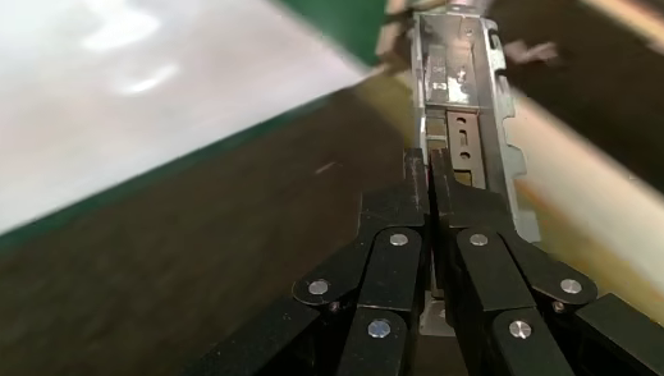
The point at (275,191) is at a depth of 38 cm.
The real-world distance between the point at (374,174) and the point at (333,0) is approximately 122 cm.
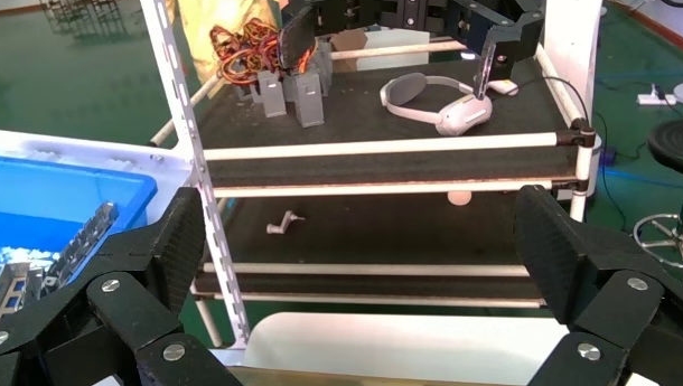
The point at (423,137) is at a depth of 125 cm.
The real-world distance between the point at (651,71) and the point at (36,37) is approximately 521 cm.
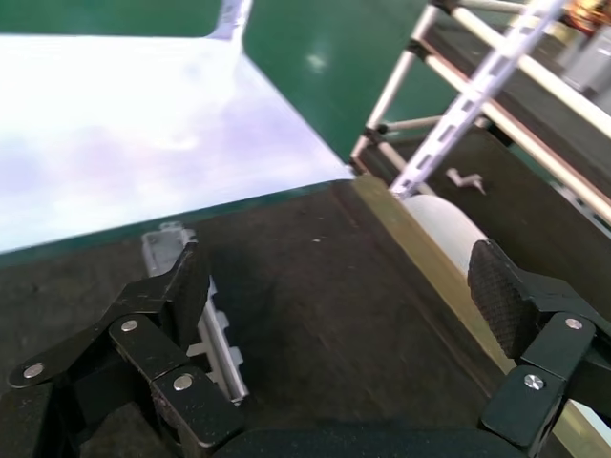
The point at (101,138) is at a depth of 56 cm.
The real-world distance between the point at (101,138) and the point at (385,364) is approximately 47 cm.
